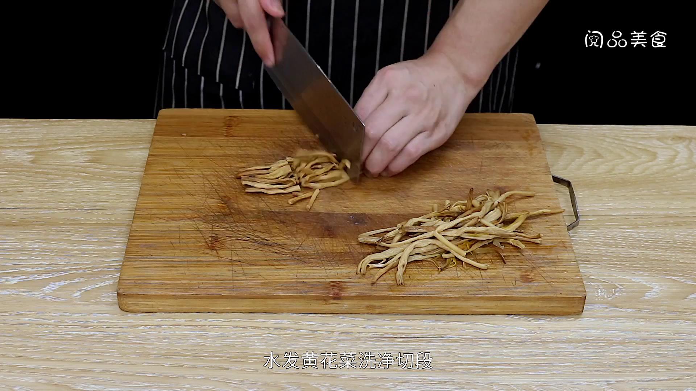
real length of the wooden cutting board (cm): 37.9
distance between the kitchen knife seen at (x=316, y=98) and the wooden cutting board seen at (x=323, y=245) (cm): 17.0
